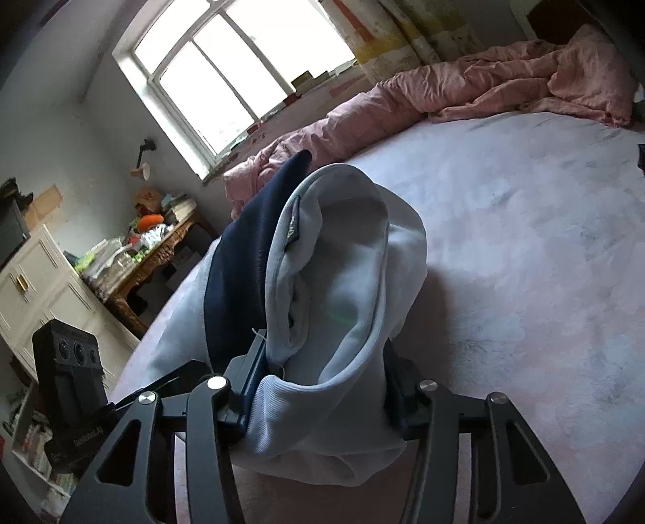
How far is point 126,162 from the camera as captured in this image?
1411mm

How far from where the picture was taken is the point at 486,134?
0.382m

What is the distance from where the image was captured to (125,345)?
1.002 m

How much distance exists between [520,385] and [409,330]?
0.098 meters

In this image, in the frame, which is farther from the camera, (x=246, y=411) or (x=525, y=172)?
(x=525, y=172)

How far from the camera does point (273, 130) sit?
1180 mm

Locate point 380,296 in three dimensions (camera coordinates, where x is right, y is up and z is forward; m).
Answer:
(0.024, -0.010, 0.099)

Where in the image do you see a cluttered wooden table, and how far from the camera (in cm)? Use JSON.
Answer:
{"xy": [149, 258], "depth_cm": 117.9}

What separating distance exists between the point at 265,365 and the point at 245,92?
1.652 m

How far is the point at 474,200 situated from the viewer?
0.254m

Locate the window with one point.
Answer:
[225,72]

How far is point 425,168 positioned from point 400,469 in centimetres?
46.0

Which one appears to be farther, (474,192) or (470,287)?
(474,192)

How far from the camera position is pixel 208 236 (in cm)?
161.1

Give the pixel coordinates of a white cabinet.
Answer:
[36,282]

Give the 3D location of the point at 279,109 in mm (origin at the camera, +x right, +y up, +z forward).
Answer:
(-236, 914, 1168)

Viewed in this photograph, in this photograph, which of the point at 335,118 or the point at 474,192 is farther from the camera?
the point at 335,118

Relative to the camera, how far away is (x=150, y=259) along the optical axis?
118.9 cm

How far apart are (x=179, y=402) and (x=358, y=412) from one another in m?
0.065

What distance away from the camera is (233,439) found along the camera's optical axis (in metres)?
0.063
